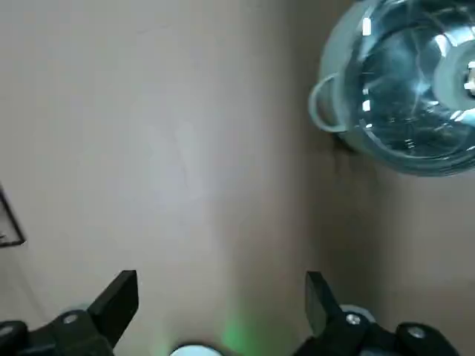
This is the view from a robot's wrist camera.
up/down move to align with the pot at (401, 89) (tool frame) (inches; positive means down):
-5.5
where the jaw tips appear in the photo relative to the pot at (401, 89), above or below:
below
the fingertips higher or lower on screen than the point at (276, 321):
higher
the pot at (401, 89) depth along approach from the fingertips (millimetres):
220
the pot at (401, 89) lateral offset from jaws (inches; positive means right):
8.1
